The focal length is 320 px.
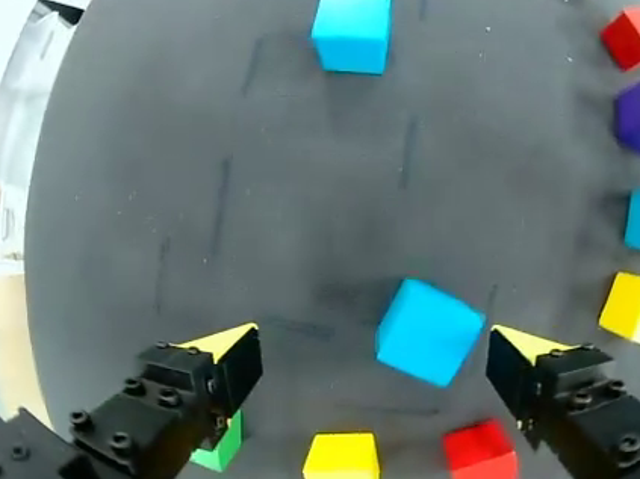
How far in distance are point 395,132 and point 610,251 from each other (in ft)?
0.420

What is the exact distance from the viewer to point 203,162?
150 mm

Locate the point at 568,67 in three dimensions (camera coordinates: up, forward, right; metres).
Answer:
(0.091, 0.112, 0.129)

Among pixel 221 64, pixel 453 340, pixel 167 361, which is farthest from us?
pixel 221 64

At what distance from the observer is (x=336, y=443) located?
5.27 inches

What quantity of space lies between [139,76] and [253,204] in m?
0.121

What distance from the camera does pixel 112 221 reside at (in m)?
0.163

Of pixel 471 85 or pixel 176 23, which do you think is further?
pixel 176 23

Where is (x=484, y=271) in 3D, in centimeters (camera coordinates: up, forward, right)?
(-1.5, 12.6, 7.1)

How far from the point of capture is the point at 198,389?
0.069 metres

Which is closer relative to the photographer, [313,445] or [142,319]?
[313,445]

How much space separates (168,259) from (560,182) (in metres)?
0.200

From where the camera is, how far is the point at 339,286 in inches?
5.45

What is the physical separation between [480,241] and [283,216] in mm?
88

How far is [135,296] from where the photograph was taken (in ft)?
0.526

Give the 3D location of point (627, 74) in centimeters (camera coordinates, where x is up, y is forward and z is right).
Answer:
(9.7, 10.2, 17.9)

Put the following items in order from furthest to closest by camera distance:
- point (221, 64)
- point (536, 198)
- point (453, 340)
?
1. point (221, 64)
2. point (536, 198)
3. point (453, 340)

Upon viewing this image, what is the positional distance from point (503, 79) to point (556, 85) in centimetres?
3.2

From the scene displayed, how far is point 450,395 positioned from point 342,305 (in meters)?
0.068

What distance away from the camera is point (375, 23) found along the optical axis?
0.338 feet

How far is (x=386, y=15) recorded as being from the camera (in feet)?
0.335

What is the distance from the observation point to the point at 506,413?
4.89 inches

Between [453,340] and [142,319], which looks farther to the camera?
[142,319]
